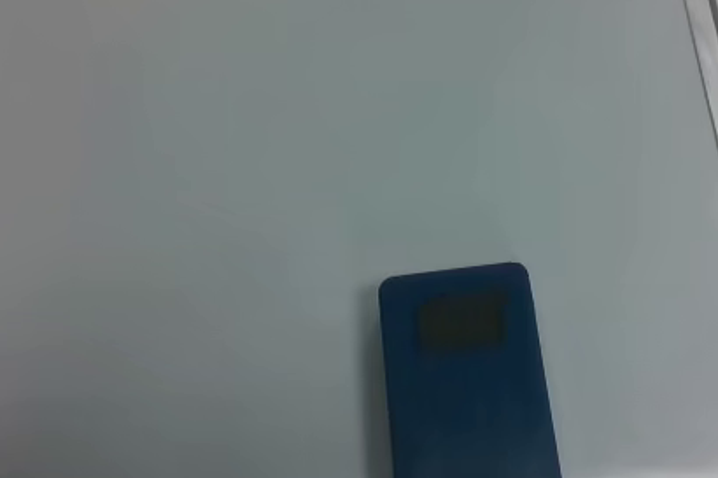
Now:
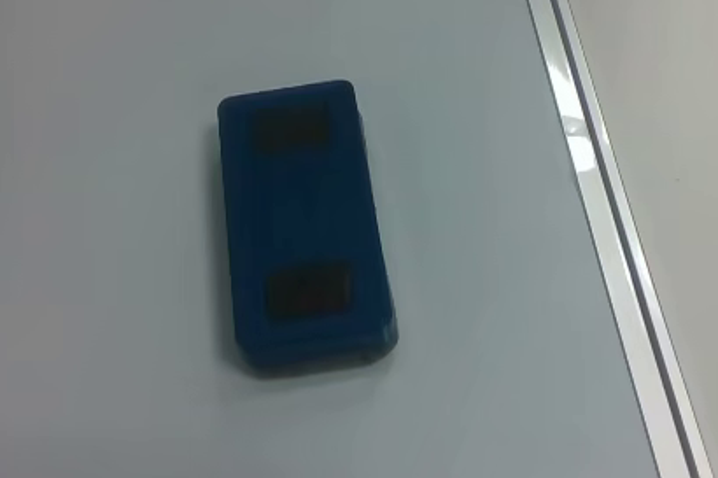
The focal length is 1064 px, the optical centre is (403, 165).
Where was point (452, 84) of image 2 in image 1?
[632, 248]
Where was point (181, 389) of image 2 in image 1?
out of view
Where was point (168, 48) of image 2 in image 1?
[321, 187]
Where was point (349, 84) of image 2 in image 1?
[522, 268]
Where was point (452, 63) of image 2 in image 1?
[632, 221]
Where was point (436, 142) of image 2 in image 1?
[615, 321]
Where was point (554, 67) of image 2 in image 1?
out of view
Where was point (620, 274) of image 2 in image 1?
out of view
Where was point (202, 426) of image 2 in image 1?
out of view
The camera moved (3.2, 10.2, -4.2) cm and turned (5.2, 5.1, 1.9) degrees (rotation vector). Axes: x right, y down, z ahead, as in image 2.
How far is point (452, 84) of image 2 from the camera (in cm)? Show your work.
In image 1: (632, 248)
Lens distortion: small
Corrected for the turn = (632, 248) rotated by (-5.2, -5.1, -1.9) degrees = (541, 338)
Disparity in y = 338 - 84 = 254 px
Pixels from centre = 338 - 165 = 173 px
Depth = (focal length * move down - pixels from centre * move ahead) / disparity = (1064 * 10.2 - 173 * (-4.2)) / 254 = (10852.8 - (-726.6)) / 254 = 11579.4 / 254 = 45.6 cm
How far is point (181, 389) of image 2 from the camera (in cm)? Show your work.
In image 1: out of view, so can't triangulate
Estimated depth ~ 38.0 cm
